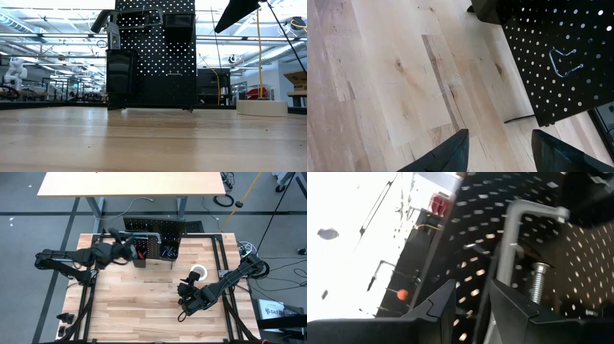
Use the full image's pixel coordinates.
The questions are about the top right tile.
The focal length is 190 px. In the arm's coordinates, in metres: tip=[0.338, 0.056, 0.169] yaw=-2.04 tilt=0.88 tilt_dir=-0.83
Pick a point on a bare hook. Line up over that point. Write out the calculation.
Bare hook: at (564, 61)
Going straight down, the gripper lands at: (439, 168)
Gap right in the picture: about 0.157 m
Gap up in the picture: about 0.157 m
Picture right, in the arm's axes = (cos(yaw), sin(yaw)) = (cos(-2.04), sin(-2.04)) = (-0.452, -0.892)
Picture up, in the arm's axes = (-sin(yaw), cos(yaw)) = (0.892, -0.452)
Move = gap right * picture right + gap up * picture up = 0.157 * (-0.452, -0.892) + 0.157 * (0.892, -0.452) = (0.069, -0.211) m
Target = tip + move = (0.338, 0.056) + (0.069, -0.211) = (0.407, -0.155) m
Distance to move = sqrt(0.069^2 + (-0.211)^2) = 0.222 m
Lined up to begin with (within 0.02 m)? 0.222 >= 0.02, so no
